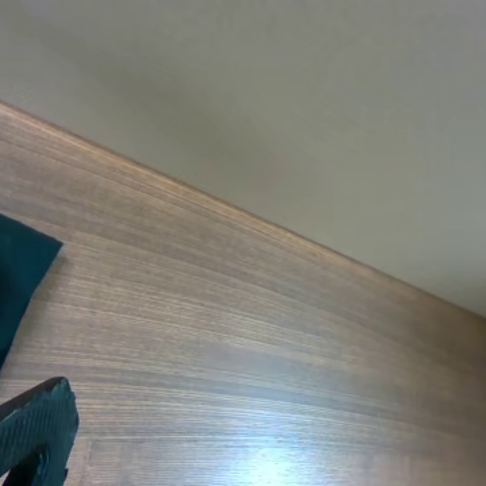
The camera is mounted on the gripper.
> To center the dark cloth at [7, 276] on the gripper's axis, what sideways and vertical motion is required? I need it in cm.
20.7 to the left and 8.9 down
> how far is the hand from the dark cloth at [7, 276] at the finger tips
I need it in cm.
30.4
